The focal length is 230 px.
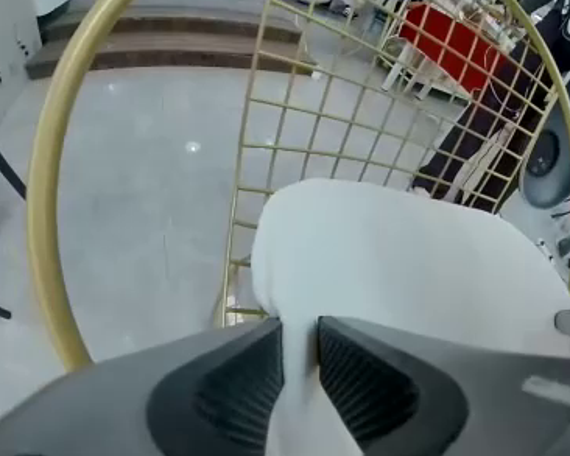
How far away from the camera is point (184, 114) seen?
920 millimetres

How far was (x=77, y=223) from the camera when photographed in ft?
1.894

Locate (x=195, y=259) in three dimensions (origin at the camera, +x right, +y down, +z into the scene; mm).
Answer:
(-250, 89, 640)

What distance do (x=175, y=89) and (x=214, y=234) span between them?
32.56 inches

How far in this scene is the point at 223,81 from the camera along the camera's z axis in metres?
1.119

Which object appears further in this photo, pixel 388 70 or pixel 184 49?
pixel 388 70

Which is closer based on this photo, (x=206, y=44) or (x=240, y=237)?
(x=240, y=237)

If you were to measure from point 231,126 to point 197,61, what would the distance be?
60.1cm

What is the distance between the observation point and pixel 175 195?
28.36 inches

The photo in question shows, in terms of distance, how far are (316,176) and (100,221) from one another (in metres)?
0.782

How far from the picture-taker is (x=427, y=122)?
63.75 inches

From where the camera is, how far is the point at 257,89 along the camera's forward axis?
45.98 inches

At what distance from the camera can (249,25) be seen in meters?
1.268

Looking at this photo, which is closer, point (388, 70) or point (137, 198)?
point (137, 198)

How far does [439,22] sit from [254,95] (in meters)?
1.350

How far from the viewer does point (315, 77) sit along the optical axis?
1413mm

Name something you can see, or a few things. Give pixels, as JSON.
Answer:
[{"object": "white cushion", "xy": [405, 265]}]

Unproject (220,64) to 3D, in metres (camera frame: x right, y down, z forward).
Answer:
(-0.391, -0.957, 1.177)
